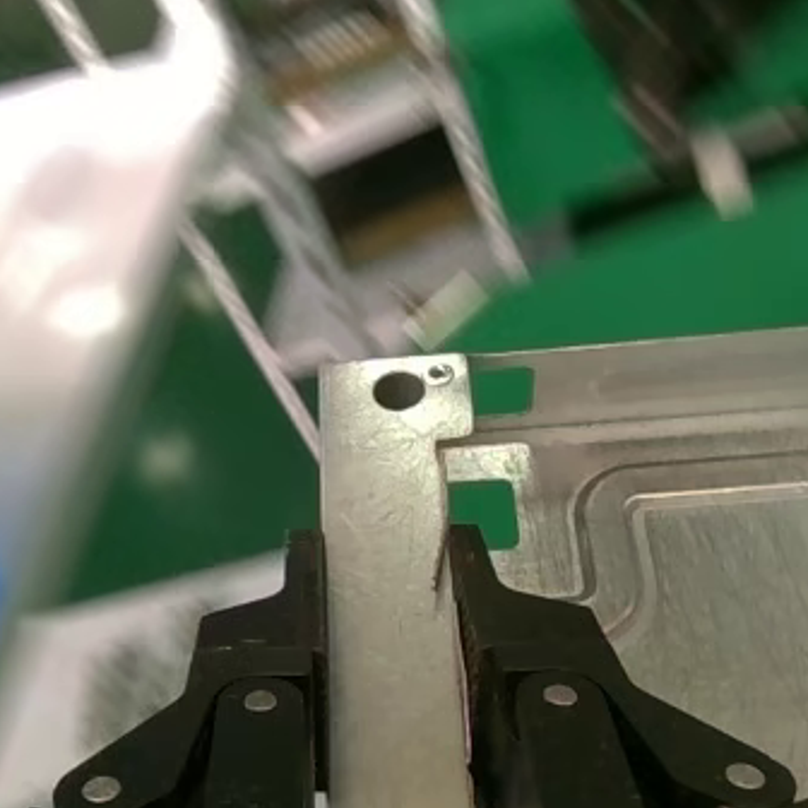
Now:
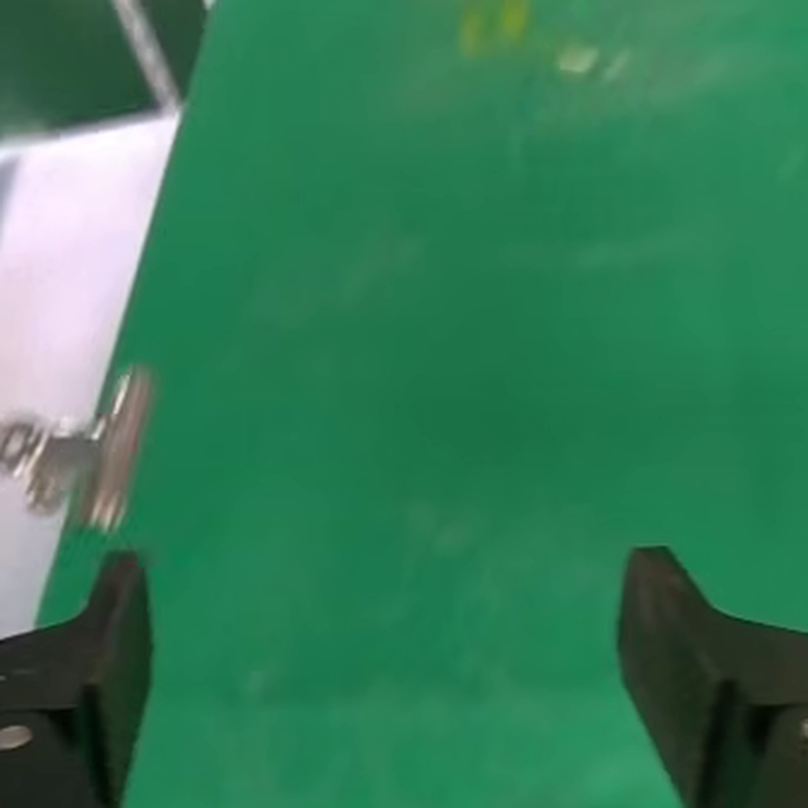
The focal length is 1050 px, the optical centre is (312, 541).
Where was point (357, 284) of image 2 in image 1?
hidden
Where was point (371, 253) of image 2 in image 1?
hidden
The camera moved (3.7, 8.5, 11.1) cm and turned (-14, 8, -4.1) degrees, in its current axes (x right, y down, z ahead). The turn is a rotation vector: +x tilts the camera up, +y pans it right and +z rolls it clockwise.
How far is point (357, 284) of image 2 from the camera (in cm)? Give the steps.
Match in image 1: hidden, so can't triangulate
Estimated depth: about 48.5 cm
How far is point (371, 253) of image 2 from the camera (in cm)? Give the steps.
Match in image 1: hidden, so can't triangulate
Estimated depth: about 49.4 cm
